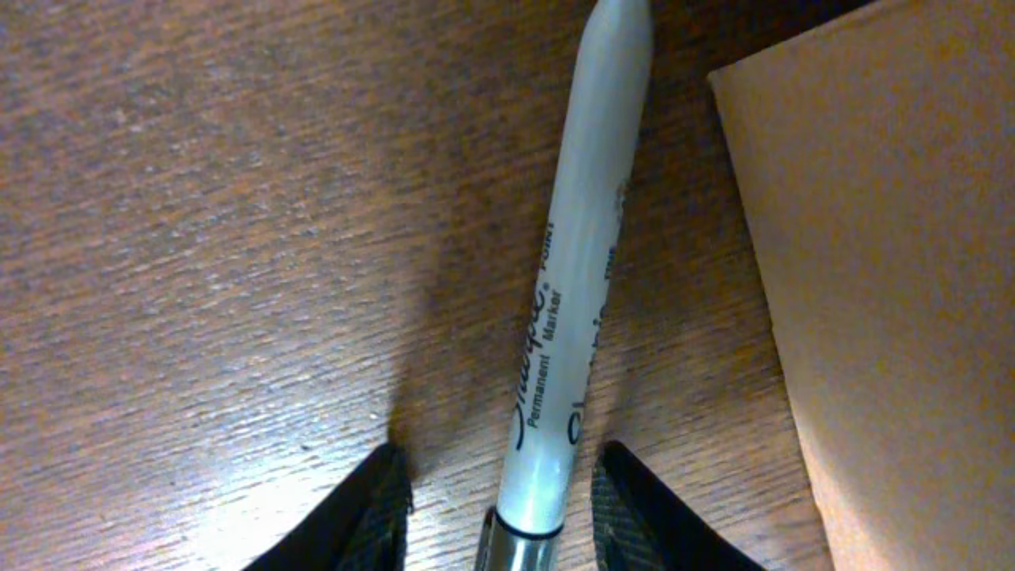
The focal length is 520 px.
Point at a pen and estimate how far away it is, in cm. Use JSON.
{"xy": [524, 525], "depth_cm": 8.9}
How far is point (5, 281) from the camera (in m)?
0.087
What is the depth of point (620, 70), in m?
0.073
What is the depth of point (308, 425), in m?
0.095
